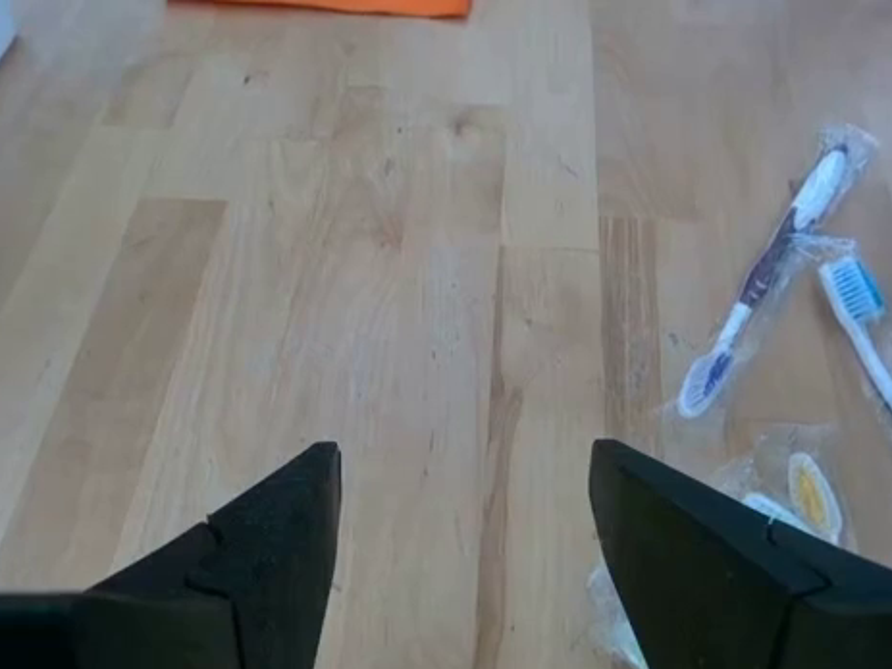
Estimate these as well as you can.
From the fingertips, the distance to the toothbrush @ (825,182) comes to 289 mm.
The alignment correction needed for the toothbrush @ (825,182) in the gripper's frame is 193 mm to the right and 31 mm up.
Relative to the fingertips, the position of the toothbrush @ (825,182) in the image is higher.
